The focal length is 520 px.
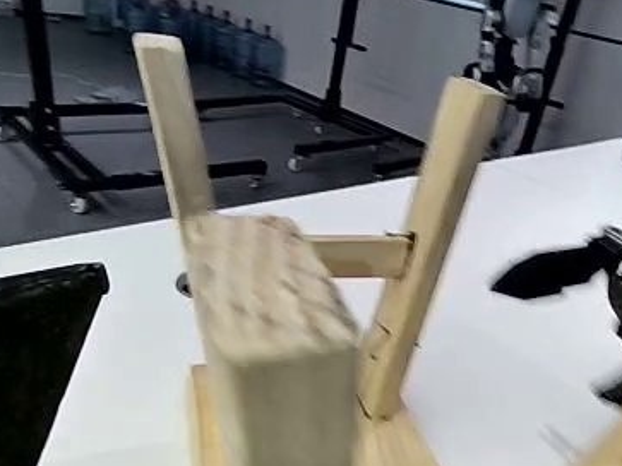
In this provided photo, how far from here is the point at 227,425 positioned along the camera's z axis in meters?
0.097

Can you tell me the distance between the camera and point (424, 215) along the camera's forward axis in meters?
0.262

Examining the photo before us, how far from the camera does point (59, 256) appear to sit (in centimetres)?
48.6

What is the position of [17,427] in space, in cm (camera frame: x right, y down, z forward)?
(-4.1, 2.8, 7.9)

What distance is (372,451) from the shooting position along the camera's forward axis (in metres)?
0.305

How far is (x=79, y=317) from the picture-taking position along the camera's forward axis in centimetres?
9.3

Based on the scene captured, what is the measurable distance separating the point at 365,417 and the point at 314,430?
24.9 cm

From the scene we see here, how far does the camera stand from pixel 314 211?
0.626 meters

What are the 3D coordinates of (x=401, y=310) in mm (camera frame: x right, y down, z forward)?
(52, 45, 291)

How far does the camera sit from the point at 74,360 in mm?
94

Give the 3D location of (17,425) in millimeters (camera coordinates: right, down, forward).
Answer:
(-41, 27, 79)

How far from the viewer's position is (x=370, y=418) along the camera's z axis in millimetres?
325

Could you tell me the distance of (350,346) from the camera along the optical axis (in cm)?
8.9
